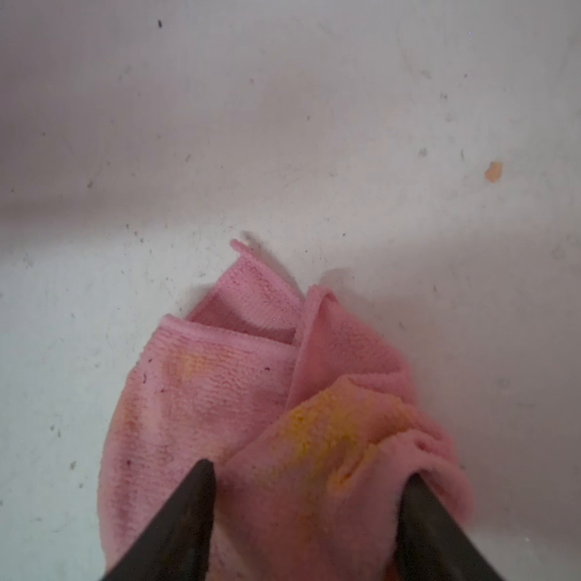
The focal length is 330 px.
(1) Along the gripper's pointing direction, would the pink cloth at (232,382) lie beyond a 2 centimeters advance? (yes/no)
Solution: Yes
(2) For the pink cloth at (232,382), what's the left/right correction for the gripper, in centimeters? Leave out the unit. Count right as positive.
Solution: -2.9
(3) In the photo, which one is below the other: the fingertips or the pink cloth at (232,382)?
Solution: The fingertips
